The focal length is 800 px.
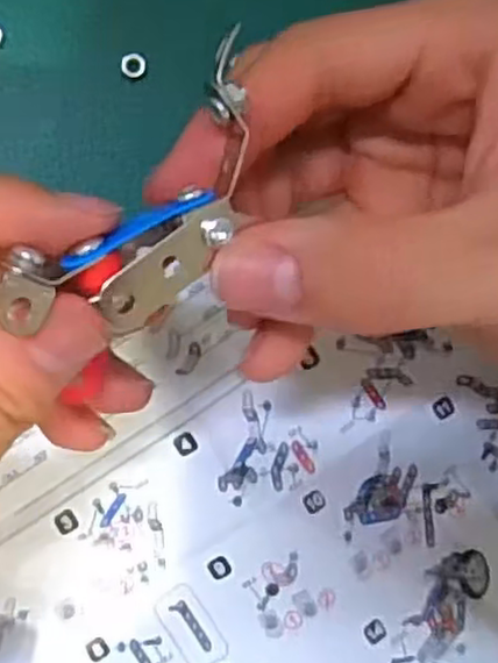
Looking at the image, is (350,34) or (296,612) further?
(296,612)

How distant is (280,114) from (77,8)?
0.312 feet

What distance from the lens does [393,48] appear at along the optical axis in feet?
0.547

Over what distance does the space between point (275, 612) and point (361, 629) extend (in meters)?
0.026

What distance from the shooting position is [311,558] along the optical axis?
0.806ft

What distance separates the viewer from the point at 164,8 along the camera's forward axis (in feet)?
0.761

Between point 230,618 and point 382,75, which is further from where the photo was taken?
point 230,618

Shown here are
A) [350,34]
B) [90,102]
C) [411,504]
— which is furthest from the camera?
[411,504]

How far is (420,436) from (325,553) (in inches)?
1.74

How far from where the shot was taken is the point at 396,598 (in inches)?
10.01

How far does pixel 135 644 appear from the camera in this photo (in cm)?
24.0

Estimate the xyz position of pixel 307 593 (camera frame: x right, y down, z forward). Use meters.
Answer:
(0.016, 0.075, 0.245)

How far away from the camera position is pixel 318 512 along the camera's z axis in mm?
246

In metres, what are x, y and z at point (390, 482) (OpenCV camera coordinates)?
(0.041, 0.044, 0.252)

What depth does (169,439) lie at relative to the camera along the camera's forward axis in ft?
0.776

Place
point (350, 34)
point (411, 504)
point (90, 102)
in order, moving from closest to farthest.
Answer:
point (350, 34) < point (90, 102) < point (411, 504)

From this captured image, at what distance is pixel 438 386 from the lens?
253 millimetres

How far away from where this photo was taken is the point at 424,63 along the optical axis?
168 mm

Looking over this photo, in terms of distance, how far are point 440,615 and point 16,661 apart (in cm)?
12.4

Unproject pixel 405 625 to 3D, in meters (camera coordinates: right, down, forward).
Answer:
(0.044, 0.085, 0.255)

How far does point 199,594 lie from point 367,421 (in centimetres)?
7.0

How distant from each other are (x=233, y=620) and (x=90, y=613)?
4.1 centimetres

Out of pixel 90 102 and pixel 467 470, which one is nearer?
pixel 90 102
